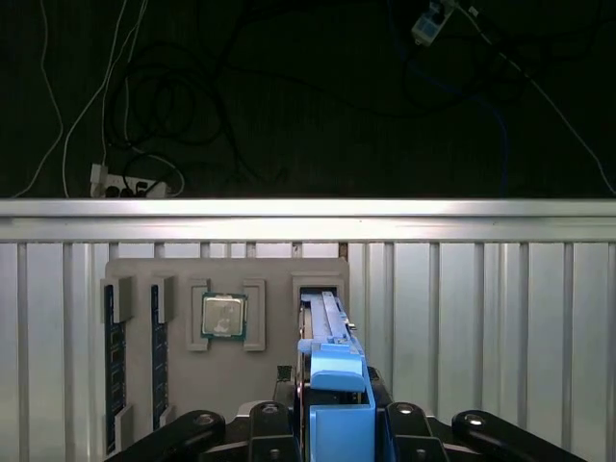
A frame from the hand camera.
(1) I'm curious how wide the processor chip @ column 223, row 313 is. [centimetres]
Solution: about 3.5 centimetres
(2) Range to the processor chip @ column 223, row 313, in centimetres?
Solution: about 31.1 centimetres
